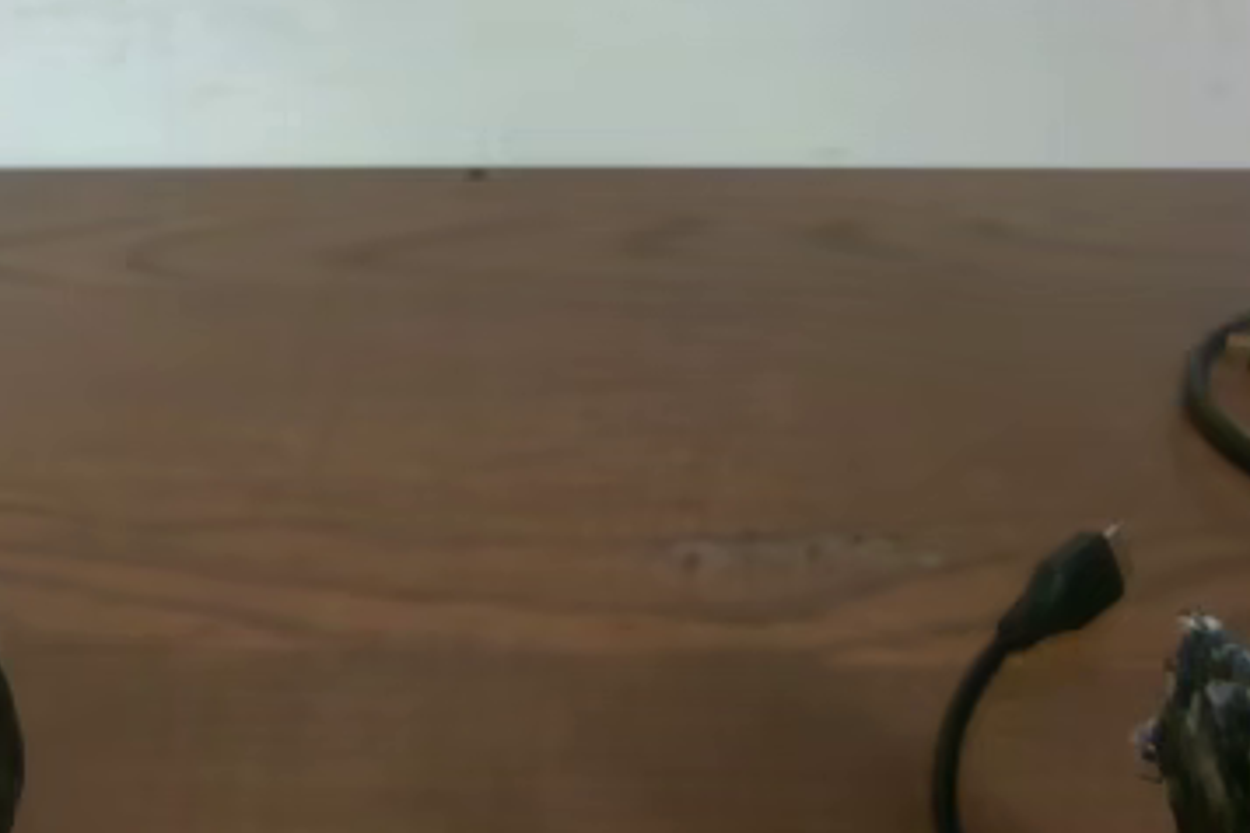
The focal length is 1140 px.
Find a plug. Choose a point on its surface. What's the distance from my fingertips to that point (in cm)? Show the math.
Where the fingertips would meet: at (561, 776), depth ≈ 9.5 cm
Plug: at (1076, 586), depth ≈ 32.6 cm
Ahead = object depth − fingertip depth = 32.6 − 9.5 = 23.1 cm
Right of the fingertips ≈ 14.8 cm
Down from the fingertips ≈ 3.1 cm
Total distance = √(ahead² + right² + down²) = √(23.1² + 14.8² + 3.1²) = 27.6 cm
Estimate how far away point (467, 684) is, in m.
0.32
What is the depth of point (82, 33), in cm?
59.6
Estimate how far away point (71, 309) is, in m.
0.51
